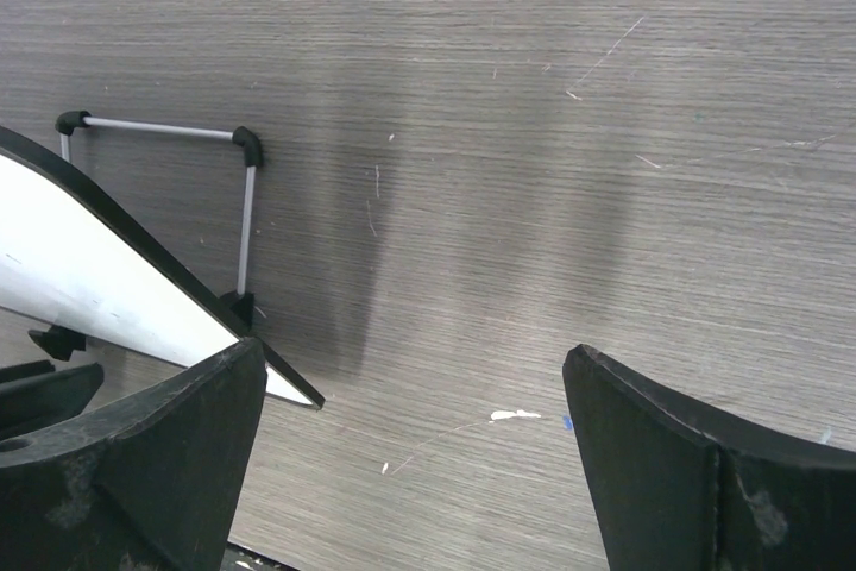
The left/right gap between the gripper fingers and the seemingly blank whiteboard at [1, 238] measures 6.2 inches left.
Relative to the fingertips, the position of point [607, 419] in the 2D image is lower.
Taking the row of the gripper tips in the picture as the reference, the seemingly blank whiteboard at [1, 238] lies above it.
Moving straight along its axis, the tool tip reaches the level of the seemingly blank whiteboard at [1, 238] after 2.3 inches.
